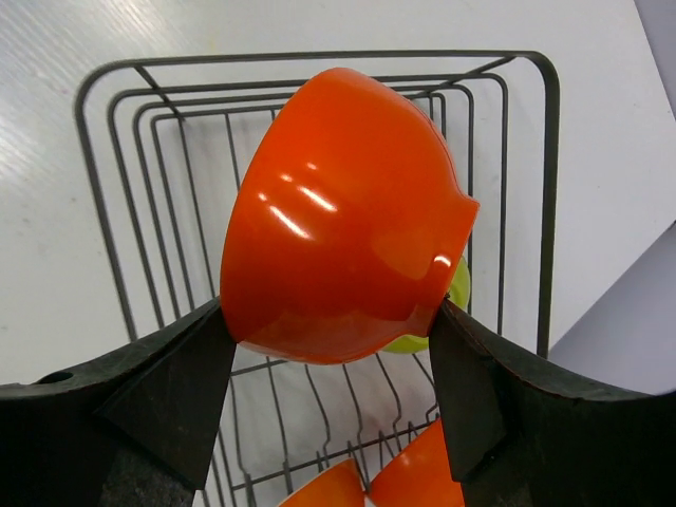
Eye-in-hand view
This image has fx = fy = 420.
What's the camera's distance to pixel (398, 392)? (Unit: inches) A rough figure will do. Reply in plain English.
Looking through the camera, pixel (398, 392) is about 16in away.
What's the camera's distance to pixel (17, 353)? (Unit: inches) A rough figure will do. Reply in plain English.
Looking through the camera, pixel (17, 353) is about 11in away.
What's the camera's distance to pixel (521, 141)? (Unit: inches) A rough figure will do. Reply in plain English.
Looking through the camera, pixel (521, 141) is about 15in away.
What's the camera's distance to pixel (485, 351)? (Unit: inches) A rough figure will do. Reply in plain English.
Looking through the camera, pixel (485, 351) is about 4in away.
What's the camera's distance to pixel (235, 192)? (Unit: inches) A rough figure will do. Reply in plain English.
Looking through the camera, pixel (235, 192) is about 12in away.
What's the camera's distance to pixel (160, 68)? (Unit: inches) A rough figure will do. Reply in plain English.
Looking through the camera, pixel (160, 68) is about 11in away.
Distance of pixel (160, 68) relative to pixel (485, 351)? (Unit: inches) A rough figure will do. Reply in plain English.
As the crow flies, pixel (485, 351) to pixel (160, 68) is 11in.
